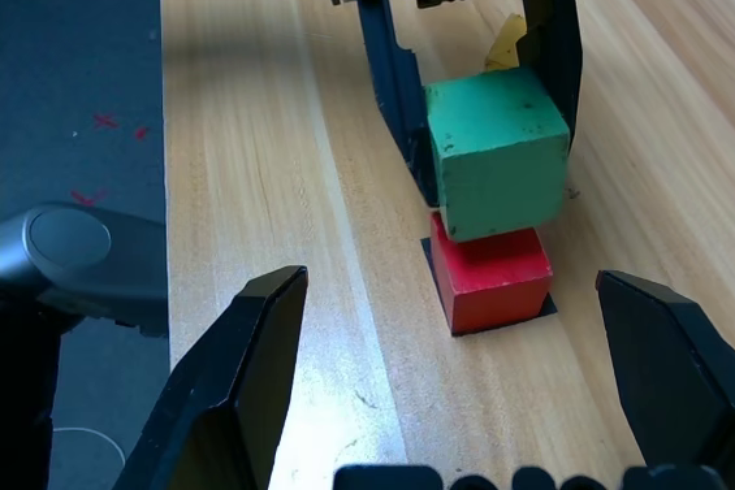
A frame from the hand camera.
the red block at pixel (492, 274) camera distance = 195 mm
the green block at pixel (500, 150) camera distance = 154 mm
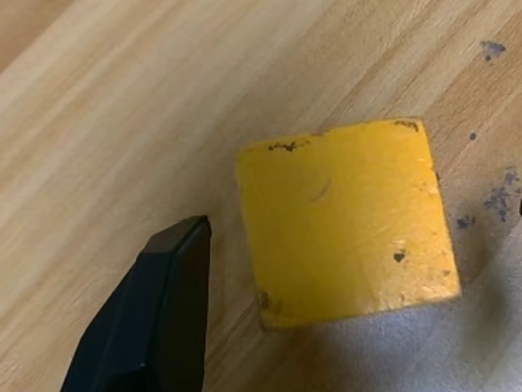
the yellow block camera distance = 109 mm
